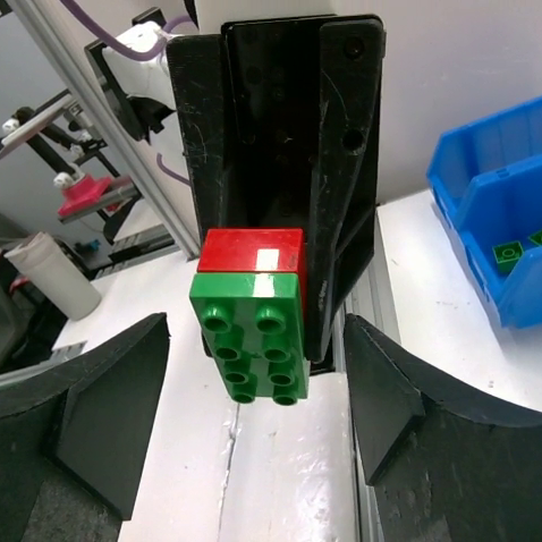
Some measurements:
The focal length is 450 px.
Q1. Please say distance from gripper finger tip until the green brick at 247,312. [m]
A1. 0.019 meters

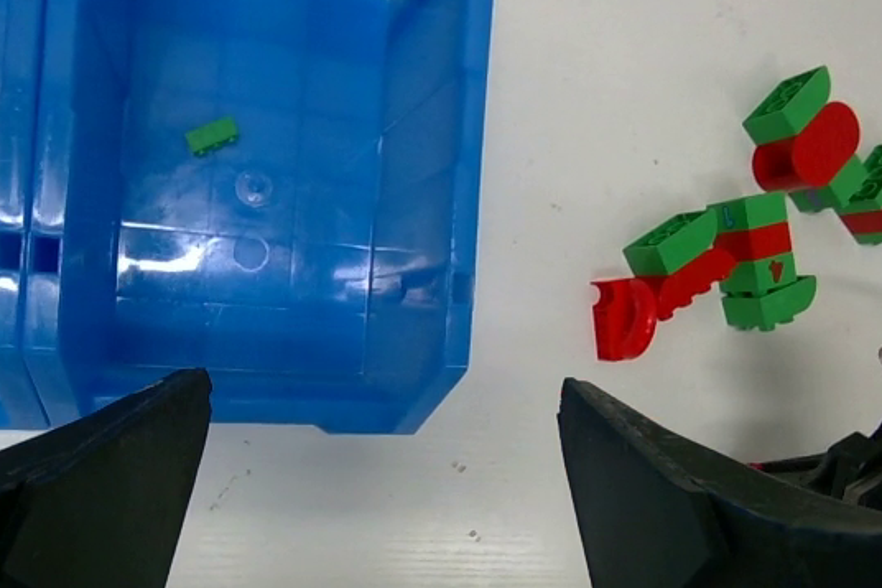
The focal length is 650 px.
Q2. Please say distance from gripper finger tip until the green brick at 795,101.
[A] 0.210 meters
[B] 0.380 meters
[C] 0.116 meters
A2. [B]

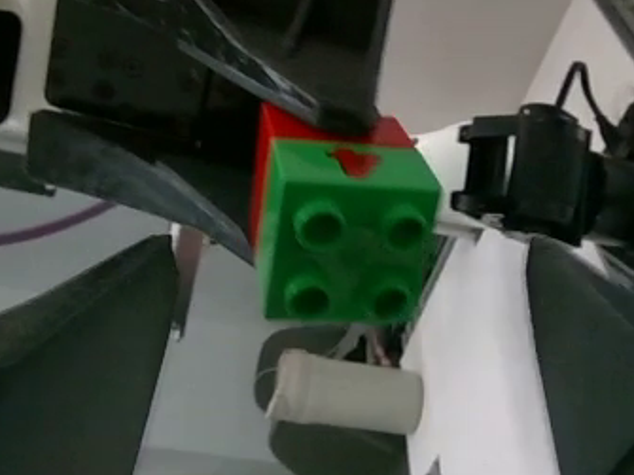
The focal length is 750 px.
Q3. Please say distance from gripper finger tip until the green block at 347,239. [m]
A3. 0.012 meters

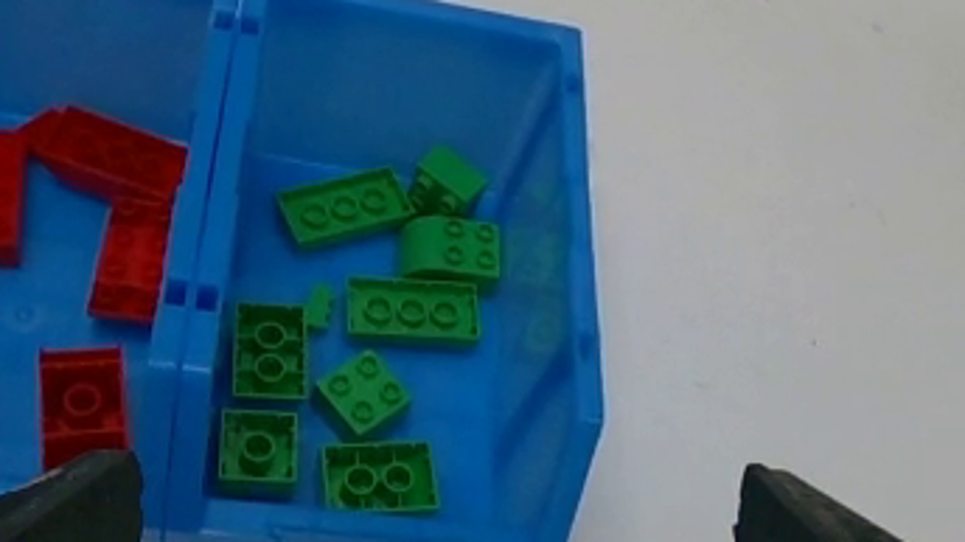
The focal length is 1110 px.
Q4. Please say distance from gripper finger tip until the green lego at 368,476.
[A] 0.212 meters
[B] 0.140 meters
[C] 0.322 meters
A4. [C]

